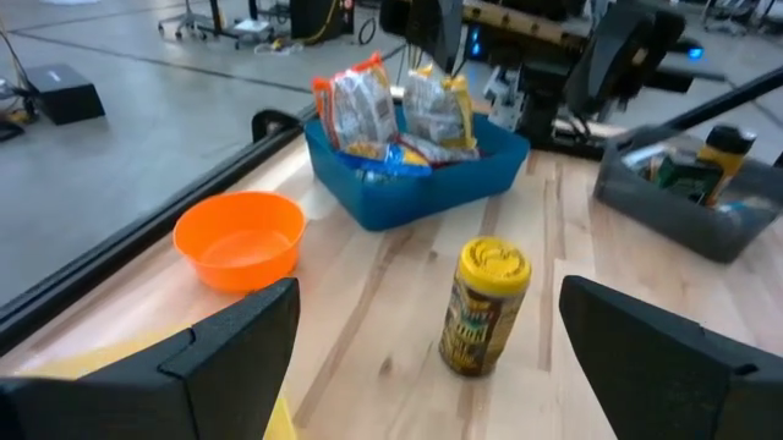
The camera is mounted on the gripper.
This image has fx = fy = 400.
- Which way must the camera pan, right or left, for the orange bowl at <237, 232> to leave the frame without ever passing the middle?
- right
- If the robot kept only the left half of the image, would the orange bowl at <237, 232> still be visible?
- yes
